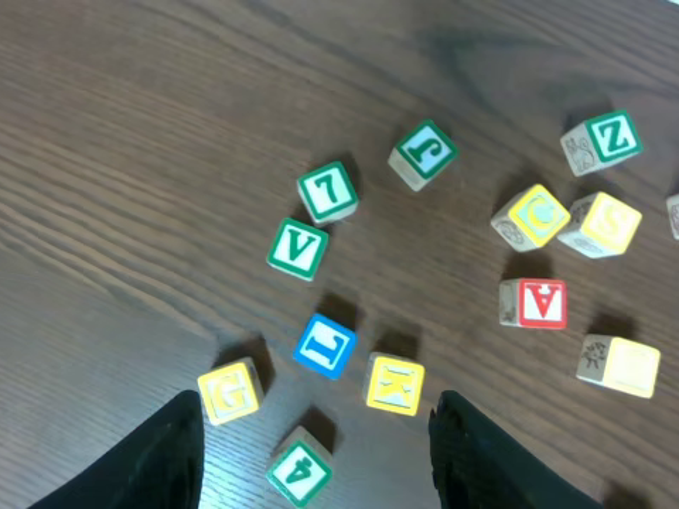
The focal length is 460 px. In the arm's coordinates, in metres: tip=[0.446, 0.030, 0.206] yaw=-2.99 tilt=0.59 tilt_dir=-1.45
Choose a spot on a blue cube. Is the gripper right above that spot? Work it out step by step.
Blue cube: at (324, 351)
Spot straight below the gripper: (304, 353)
Gap right in the image ≈ 0.012 m
Gap up in the image ≈ 0.001 m
Image right, in the arm's axes = (cos(yaw), sin(yaw)) = (cos(-2.99), sin(-2.99)) = (-0.989, -0.151)
Image up, in the arm's axes = (-sin(yaw), cos(yaw)) = (0.151, -0.989)
Move = gap right · image right + gap up · image up = 0.012 · (-0.989, -0.151) + 0.001 · (0.151, -0.989) = (-0.012, -0.003) m
New position = tip + move = (0.446, 0.030) + (-0.012, -0.003) = (0.434, 0.027) m
Length of the move = √((-0.012)² + (-0.003)²) = 0.012 m
Lined up (within 0.02 m)? 0.012 < 0.02, so yes
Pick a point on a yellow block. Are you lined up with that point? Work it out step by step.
Yellow block: at (229, 388)
Spot straight below the gripper: (304, 353)
Gap right in the image ≈ -0.044 m
Gap up in the image ≈ -0.021 m
Image right, in the arm's axes = (cos(yaw), sin(yaw)) = (cos(-2.99), sin(-2.99)) = (-0.989, -0.151)
Image up, in the arm's axes = (-sin(yaw), cos(yaw)) = (0.151, -0.989)
Move = gap right · image right + gap up · image up = -0.044 · (-0.989, -0.151) + (-0.021) · (0.151, -0.989) = (0.040, 0.027) m
New position = tip + move = (0.446, 0.030) + (0.040, 0.027) = (0.486, 0.057) m
Length of the move = √(0.040² + 0.027²) = 0.048 m
Lined up (within 0.02 m)? 0.048 ≥ 0.02, so no
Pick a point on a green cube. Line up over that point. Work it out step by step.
Green cube: at (302, 241)
Spot straight below the gripper: (304, 353)
Gap right in the image ≈ -0.002 m
Gap up in the image ≈ 0.067 m
Image right, in the arm's axes = (cos(yaw), sin(yaw)) = (cos(-2.99), sin(-2.99)) = (-0.989, -0.151)
Image up, in the arm's axes = (-sin(yaw), cos(yaw)) = (0.151, -0.989)
Move = gap right · image right + gap up · image up = -0.002 · (-0.989, -0.151) + 0.067 · (0.151, -0.989) = (0.012, -0.066) m
New position = tip + move = (0.446, 0.030) + (0.012, -0.066) = (0.458, -0.036) m
Length of the move = √(0.012² + (-0.066)²) = 0.067 m
Lined up before the move (within 0.02 m)? 0.067 ≥ 0.02, so no
